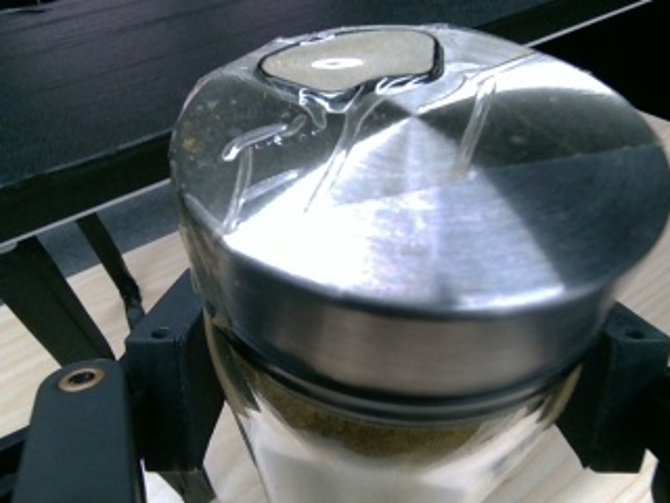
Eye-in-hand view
dist the spot at [537, 97] to the spot at [181, 422] in mm? Roughly is fine. Number only.
=> 74
dist the spot at [88, 200] to the spot at [172, 460] in mm? Roughly is fine. Number only.
=> 78
dist the spot at [260, 395] to the spot at [15, 151] in mm? Roughly is fine. Number only.
=> 109
